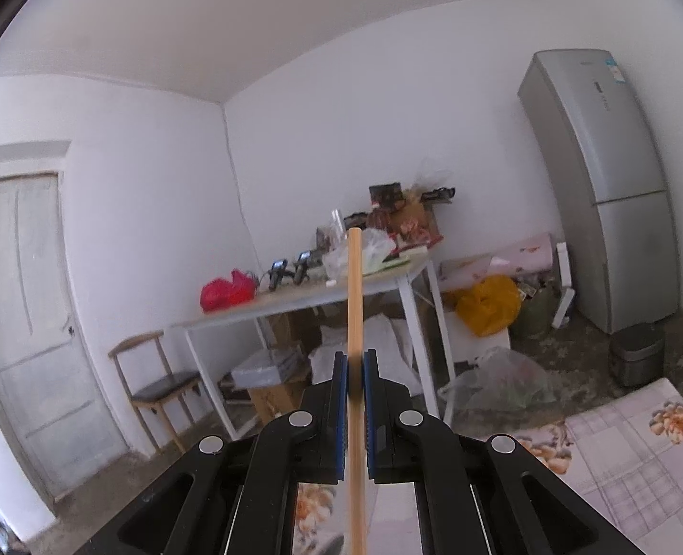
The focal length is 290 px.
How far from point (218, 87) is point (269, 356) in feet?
8.103

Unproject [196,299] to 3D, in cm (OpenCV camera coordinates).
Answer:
(-107.3, 15.0, 198.3)

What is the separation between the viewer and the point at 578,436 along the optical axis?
26.1 cm

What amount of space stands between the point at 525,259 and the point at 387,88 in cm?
153.1

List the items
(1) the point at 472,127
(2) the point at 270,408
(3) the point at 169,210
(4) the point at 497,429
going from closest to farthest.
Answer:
(4) the point at 497,429 → (2) the point at 270,408 → (1) the point at 472,127 → (3) the point at 169,210

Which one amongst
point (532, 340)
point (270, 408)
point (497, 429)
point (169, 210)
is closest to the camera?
point (497, 429)

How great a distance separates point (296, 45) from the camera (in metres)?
1.919

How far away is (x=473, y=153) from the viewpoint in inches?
66.38

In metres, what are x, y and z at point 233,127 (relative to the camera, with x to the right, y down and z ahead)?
(-1.072, -1.468, 2.471)

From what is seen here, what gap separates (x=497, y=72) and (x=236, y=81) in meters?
2.234

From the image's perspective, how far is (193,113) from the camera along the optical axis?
2.170 metres

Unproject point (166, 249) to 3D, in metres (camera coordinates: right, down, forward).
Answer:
(-1.262, -0.214, 1.836)

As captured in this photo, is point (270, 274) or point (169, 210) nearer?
point (270, 274)

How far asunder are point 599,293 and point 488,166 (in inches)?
41.98

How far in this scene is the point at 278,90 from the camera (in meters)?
2.204

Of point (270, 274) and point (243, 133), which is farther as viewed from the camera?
point (243, 133)

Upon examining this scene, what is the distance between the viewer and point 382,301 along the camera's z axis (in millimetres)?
1802

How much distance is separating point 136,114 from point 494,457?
2690 mm

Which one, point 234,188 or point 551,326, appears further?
point 234,188

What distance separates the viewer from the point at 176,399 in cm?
155.0

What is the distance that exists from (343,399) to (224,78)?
2935 millimetres

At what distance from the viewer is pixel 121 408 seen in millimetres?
1278

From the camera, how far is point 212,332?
6.446 feet
